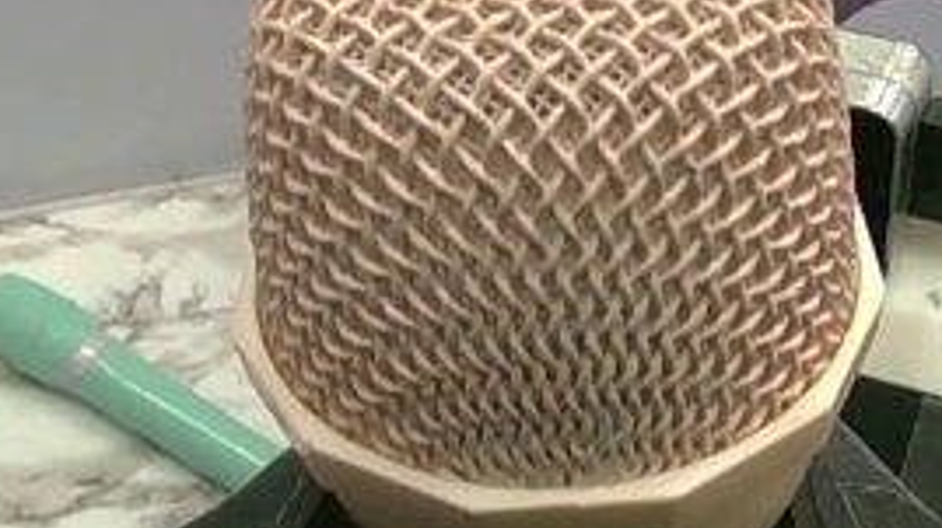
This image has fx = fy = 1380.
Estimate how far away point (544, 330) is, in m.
0.086
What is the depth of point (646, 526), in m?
0.093
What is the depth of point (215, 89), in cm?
89.3
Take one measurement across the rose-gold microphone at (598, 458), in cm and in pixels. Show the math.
Real size: about 3.6 cm
Edges: (302, 458), (810, 458)
Apparent size = 810 - 302 = 508 px
